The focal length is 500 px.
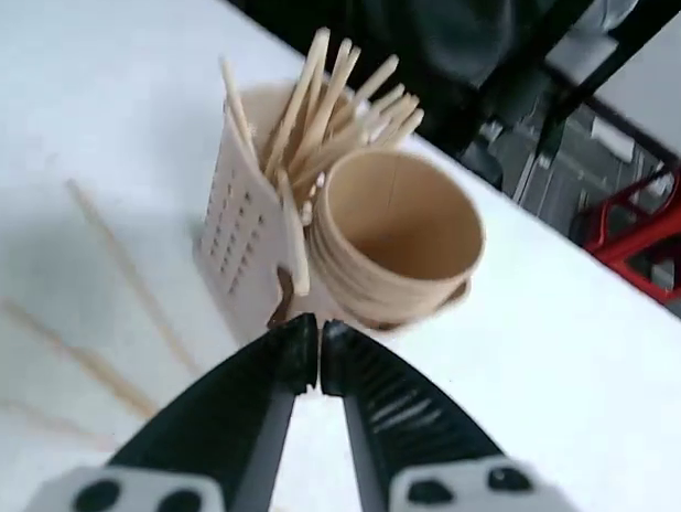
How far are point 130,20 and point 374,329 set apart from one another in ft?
1.338

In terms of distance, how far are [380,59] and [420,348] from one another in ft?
1.504

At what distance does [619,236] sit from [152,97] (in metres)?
1.321

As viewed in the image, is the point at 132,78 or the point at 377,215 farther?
the point at 132,78

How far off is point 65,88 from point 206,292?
21.1 cm

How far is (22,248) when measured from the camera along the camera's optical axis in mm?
337

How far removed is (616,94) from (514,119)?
50.54 inches

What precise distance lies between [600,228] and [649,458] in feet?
4.006

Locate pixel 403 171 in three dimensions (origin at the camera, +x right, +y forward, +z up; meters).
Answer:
(0.031, 0.246, 0.042)

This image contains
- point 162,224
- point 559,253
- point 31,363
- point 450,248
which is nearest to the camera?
point 450,248

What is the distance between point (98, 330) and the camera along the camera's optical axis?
12.94 inches

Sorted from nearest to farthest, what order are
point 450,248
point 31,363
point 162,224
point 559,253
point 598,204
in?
point 450,248, point 31,363, point 162,224, point 559,253, point 598,204

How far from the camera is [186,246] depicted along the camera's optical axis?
376 millimetres

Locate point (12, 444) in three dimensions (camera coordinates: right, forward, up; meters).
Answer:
(-0.187, 0.285, -0.107)

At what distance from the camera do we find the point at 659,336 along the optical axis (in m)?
0.496

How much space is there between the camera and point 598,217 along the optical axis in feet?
5.105

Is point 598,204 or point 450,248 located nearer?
point 450,248

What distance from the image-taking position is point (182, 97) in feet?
1.449

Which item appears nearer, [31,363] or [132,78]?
[31,363]

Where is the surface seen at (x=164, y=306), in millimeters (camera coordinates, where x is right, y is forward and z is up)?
(-123, 350, -35)

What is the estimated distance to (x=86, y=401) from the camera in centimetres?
30.8

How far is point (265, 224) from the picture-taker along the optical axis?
253 mm

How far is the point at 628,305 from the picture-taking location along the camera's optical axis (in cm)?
50.2
